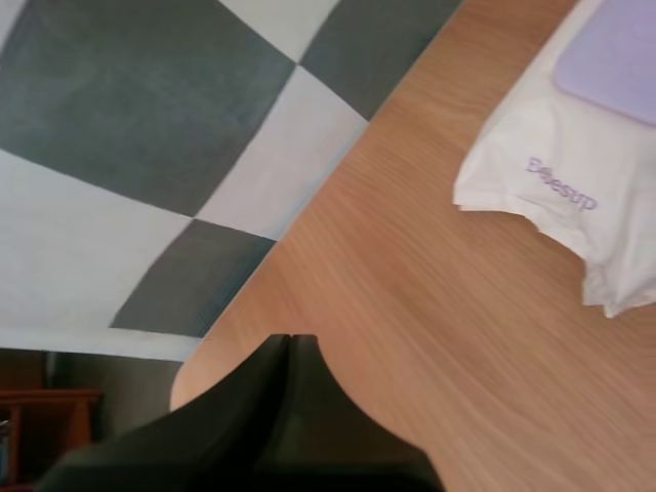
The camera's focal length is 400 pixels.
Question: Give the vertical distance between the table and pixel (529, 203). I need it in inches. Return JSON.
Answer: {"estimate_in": 1.6}

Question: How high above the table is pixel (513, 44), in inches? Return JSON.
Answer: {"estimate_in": 0.0}

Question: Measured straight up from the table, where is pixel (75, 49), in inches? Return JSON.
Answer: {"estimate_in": 8.4}

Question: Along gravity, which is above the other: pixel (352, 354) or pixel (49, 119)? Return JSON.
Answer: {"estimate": "pixel (49, 119)"}

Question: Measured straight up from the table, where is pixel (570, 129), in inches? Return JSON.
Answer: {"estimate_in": 2.8}

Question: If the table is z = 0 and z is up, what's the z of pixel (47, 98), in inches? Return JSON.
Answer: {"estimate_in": 8.5}

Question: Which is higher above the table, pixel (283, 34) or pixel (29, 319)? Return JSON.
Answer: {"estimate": "pixel (29, 319)"}

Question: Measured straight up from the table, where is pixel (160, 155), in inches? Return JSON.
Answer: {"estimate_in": 5.6}

